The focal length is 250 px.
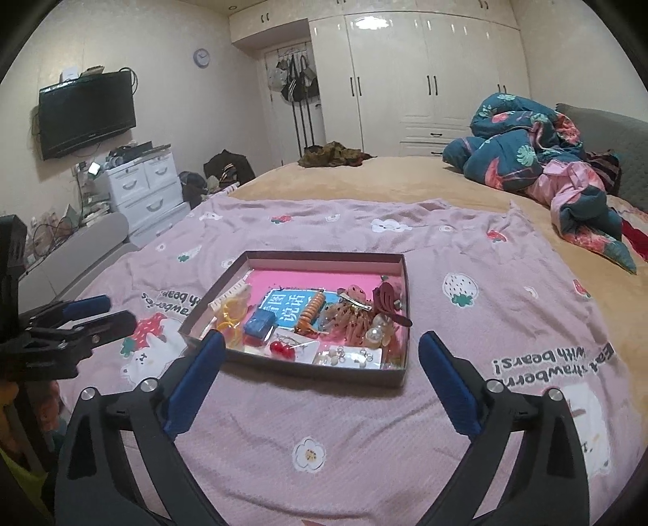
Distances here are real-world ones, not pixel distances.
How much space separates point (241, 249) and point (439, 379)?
0.524 m

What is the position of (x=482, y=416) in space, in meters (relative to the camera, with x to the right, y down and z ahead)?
(0.050, 0.047, 0.055)

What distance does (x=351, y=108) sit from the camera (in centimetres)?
221.8

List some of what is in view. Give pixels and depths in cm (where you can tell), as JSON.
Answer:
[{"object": "television", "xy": [87, 113]}, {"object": "orange bead bracelet", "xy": [312, 310]}, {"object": "small blue box", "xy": [259, 323], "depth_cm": 32.4}]

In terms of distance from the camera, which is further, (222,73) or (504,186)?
(222,73)

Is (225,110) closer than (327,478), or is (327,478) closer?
(327,478)

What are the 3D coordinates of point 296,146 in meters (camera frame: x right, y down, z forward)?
(-0.359, -1.677, 3.210)

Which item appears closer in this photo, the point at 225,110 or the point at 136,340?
the point at 136,340

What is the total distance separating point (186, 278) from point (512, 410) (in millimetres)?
542

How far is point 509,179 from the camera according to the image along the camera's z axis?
768 millimetres

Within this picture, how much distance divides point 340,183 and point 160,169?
1230 mm

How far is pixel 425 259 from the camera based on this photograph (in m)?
0.429

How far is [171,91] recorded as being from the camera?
4.952 feet

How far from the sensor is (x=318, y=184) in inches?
40.54

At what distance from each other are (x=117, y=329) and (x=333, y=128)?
108.21 inches

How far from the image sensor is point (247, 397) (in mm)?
249

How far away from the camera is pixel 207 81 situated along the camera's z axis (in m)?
1.878

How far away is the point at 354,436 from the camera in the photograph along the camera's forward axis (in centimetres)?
20.0
